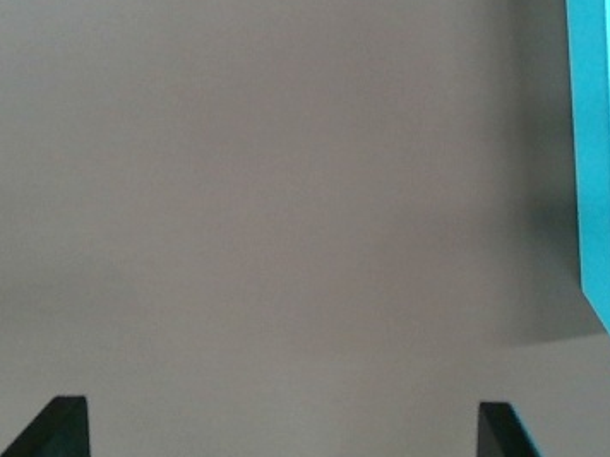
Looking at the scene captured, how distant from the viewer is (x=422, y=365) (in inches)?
25.27

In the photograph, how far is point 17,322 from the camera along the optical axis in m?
0.63

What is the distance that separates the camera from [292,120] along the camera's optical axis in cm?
56.1

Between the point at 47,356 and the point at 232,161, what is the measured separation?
0.26m

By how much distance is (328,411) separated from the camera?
2.166ft

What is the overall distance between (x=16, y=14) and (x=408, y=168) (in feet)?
1.15

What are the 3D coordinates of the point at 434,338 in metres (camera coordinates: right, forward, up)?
(0.123, 0.632, -0.102)

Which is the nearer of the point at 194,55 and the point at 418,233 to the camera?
the point at 194,55

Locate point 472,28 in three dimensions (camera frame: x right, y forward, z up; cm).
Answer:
(13.9, 53.2, 16.6)

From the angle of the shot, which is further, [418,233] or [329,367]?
[329,367]

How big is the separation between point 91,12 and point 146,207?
0.559 ft

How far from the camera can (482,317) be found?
0.62m

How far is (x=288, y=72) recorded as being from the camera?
1.793 feet

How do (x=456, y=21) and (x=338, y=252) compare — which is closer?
(x=456, y=21)

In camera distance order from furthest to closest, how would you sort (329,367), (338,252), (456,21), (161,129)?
(329,367)
(338,252)
(161,129)
(456,21)

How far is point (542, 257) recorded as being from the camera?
23.71 inches

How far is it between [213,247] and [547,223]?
30.1 centimetres

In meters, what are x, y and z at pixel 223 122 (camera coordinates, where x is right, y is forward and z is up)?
(-0.069, 0.562, 0.091)

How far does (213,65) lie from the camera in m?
0.55

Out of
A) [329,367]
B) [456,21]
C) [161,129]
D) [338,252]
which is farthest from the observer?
[329,367]

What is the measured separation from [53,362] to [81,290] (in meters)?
0.08

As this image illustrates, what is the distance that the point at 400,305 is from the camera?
620 millimetres

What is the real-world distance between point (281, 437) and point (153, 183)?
0.28 meters
